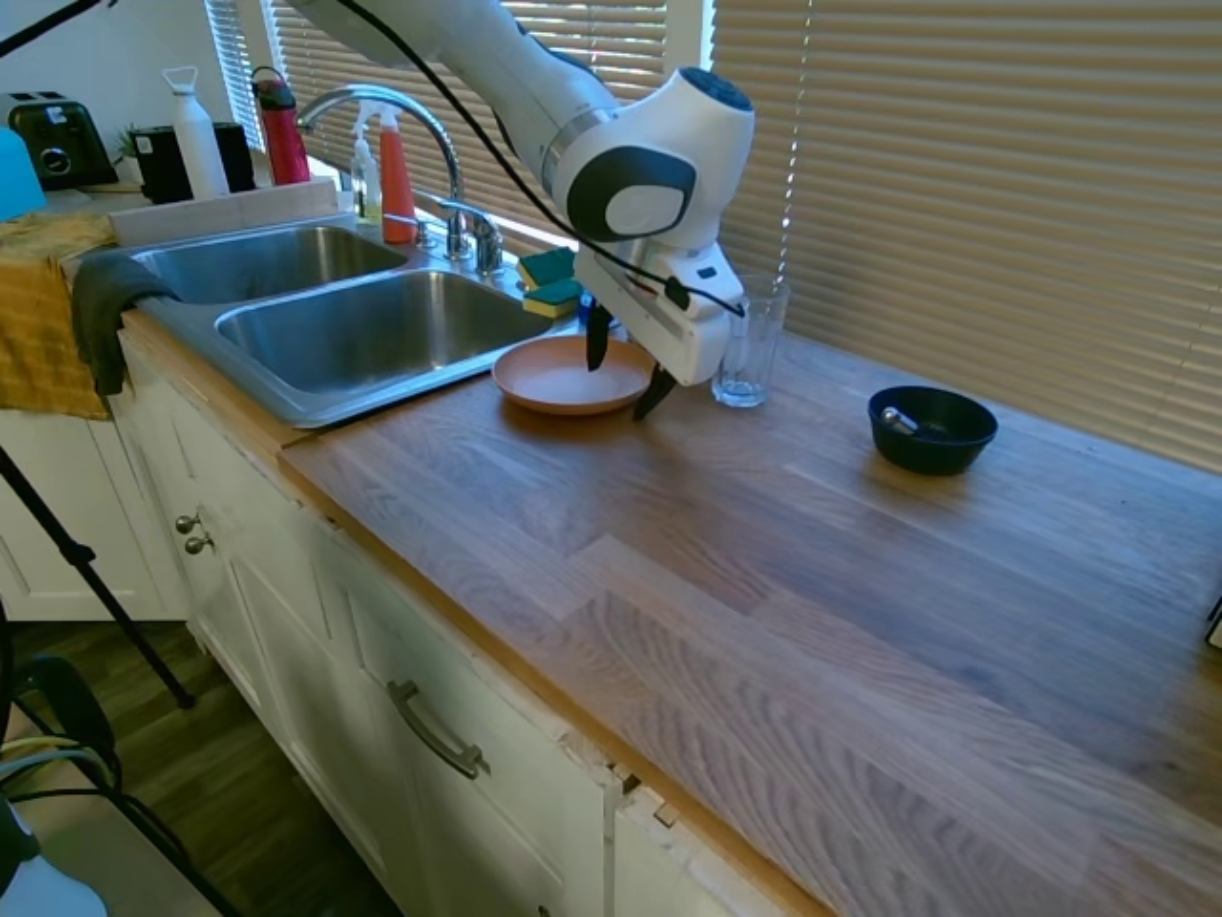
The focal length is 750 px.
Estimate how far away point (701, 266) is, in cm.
67.5
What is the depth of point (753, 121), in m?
0.595
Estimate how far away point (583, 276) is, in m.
0.792
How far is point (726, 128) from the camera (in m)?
0.582
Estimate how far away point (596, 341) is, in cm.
82.5
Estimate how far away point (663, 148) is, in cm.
57.0
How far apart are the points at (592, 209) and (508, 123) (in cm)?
12.2
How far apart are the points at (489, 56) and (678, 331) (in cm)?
28.0
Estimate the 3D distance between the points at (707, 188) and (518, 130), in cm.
16.2
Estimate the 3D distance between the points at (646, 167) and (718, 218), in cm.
11.7
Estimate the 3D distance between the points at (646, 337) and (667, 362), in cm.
3.5
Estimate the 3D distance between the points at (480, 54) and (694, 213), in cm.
20.5
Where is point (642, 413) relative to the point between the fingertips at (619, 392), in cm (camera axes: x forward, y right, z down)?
-4.0, 2.4, 2.6
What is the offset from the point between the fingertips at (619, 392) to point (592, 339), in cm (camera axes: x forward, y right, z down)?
-1.3, -3.0, -5.8
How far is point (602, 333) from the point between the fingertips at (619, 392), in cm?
7.1
